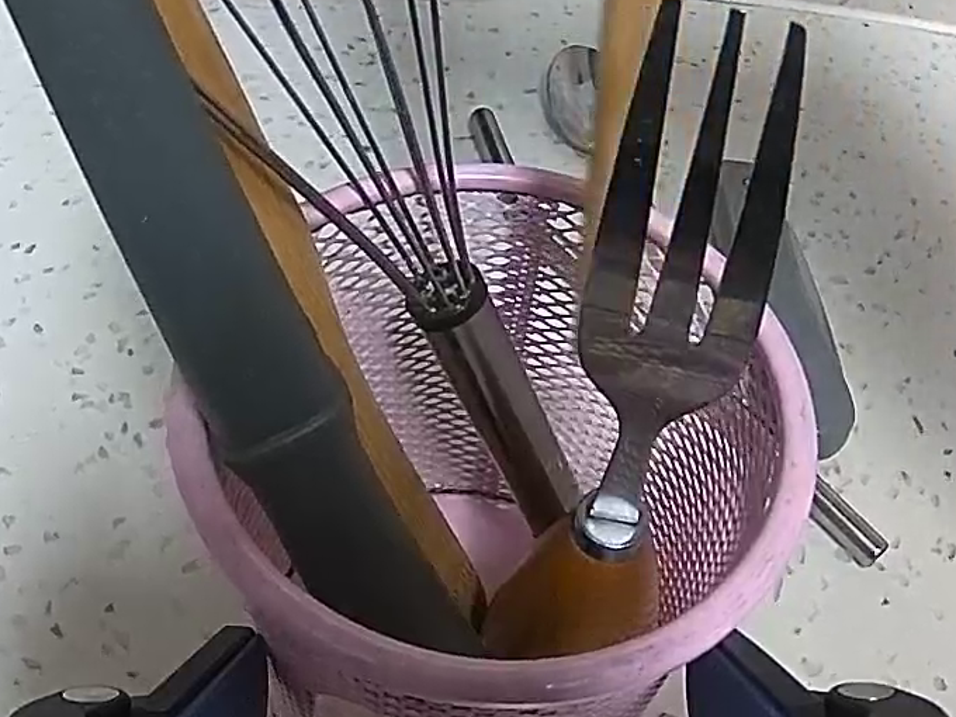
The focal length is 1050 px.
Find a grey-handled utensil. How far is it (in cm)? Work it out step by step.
Location: (267, 388)
Edges: (148, 302), (265, 244)
Size in the image = sqrt((265 - 148)^2 + (302 - 244)^2) = 131 px
True size ≈ 1.5 cm
Distance from the camera = focal length * true size / size in the image = 1050 * 1.5 / 131 = 12.0 cm
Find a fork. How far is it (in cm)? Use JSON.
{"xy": [588, 591], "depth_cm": 14.0}
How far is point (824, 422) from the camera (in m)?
0.25
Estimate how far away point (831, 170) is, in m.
0.33
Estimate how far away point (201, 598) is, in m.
0.22
